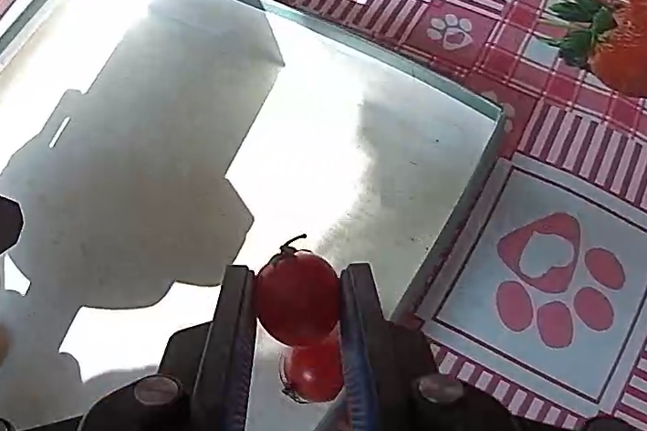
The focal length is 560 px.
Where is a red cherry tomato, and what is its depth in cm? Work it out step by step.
Pixel: (295, 291)
Opposite edges: (267, 332), (329, 264)
Size in pixels = sqrt((329 - 267)**2 + (332 - 264)**2) = 92 px
True size ~ 1.9 cm
Distance = focal length * true size / size in pixels = 560 * 1.9 / 92 = 11.6 cm
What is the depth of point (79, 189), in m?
0.22
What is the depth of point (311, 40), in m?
0.20
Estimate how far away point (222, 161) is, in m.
0.21
